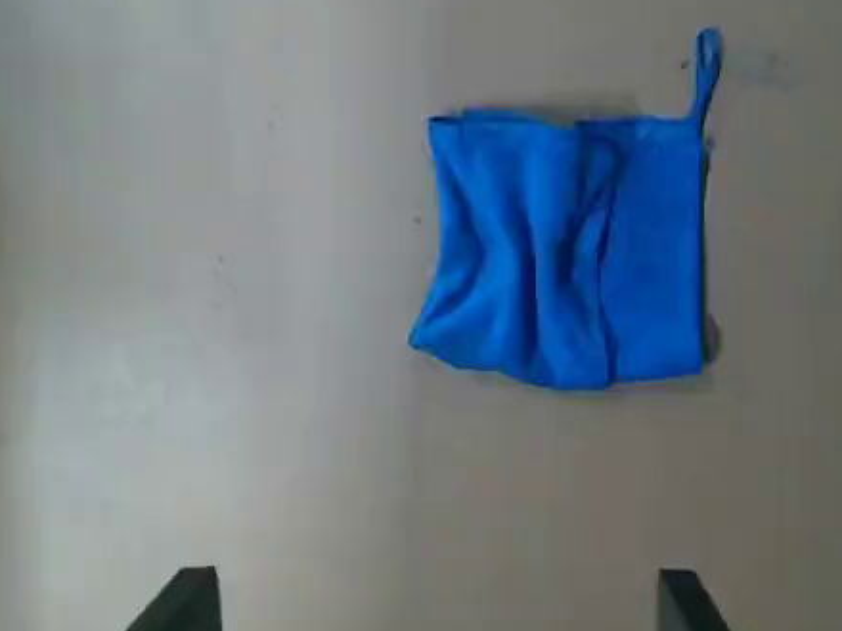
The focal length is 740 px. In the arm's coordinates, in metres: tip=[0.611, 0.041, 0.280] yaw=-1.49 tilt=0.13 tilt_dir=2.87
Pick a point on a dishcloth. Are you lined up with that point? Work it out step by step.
Dishcloth: at (571, 245)
Where the gripper would land: (490, 306)
Offset right in the image ≈ 0.044 m
Offset up in the image ≈ 0.033 m
Image right, in the arm's axes = (cos(yaw), sin(yaw)) = (cos(-1.49), sin(-1.49)) = (0.081, -0.997)
Image up, in the arm's axes = (-sin(yaw), cos(yaw)) = (0.997, 0.081)
Move = offset right * image right + offset up * image up = 0.044 * (0.081, -0.997) + 0.033 * (0.997, 0.081) = (0.036, -0.041) m
Target = tip + move = (0.611, 0.041) + (0.036, -0.041) = (0.647, 0.000) m
Distance to move = sqrt(0.036^2 + (-0.041)^2) = 0.055 m
Lined up (within 0.02 m)? 0.055 >= 0.02, so no
